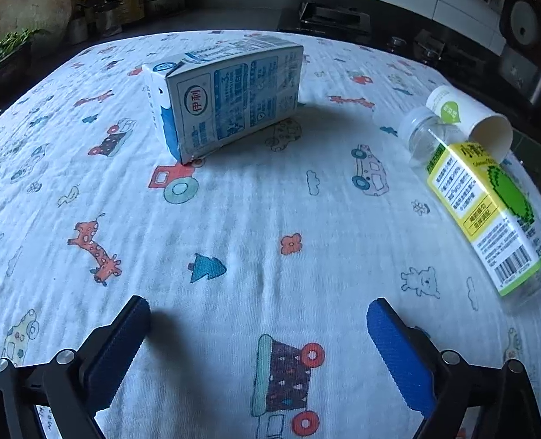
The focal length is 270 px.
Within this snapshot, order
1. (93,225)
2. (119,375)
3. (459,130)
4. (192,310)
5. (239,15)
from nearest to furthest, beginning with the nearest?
(119,375), (192,310), (93,225), (459,130), (239,15)

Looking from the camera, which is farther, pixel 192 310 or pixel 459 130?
pixel 459 130

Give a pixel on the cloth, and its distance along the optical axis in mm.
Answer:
(239, 222), 144 mm

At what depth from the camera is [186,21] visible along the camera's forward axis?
1.845 ft

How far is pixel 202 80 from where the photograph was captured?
5.30 inches

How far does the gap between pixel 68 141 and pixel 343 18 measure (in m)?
0.750

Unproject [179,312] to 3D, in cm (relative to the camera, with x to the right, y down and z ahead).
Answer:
(-4.0, 4.2, 11.1)

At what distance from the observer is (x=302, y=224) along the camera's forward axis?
14.7cm

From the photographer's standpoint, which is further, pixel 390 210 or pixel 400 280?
pixel 390 210

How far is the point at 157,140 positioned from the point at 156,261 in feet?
0.344

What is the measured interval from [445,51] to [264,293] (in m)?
0.914

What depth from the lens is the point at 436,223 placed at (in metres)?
0.158

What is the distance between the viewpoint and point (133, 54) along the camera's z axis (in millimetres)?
337

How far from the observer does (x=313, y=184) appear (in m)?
0.167

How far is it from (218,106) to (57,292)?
0.145m

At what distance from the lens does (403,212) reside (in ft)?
0.525

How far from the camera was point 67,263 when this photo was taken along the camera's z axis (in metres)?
0.117

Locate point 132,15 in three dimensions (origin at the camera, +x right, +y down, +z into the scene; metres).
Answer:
(-0.399, -0.611, 0.547)
